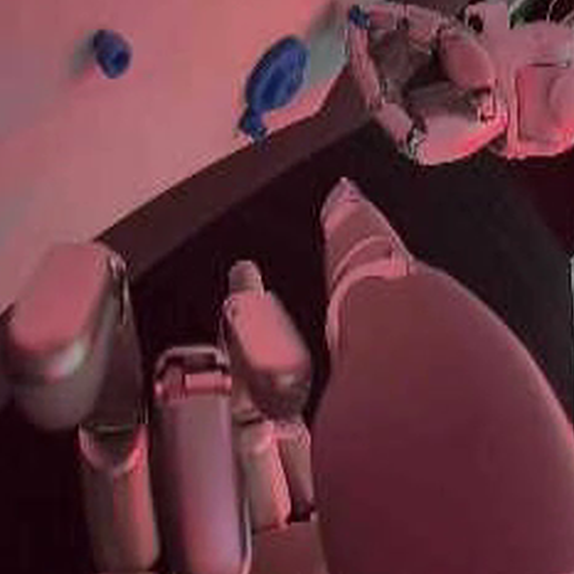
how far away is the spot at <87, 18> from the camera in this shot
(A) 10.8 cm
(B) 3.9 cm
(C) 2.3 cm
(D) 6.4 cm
(A) 10.8 cm

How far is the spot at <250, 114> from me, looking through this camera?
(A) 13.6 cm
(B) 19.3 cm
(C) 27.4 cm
(C) 27.4 cm

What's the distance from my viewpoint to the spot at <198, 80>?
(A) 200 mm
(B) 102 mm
(A) 200 mm

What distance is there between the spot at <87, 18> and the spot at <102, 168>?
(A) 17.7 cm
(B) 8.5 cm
(B) 8.5 cm

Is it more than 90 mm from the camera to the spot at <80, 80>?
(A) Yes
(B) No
(A) Yes

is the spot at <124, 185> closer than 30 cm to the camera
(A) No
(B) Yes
(B) Yes

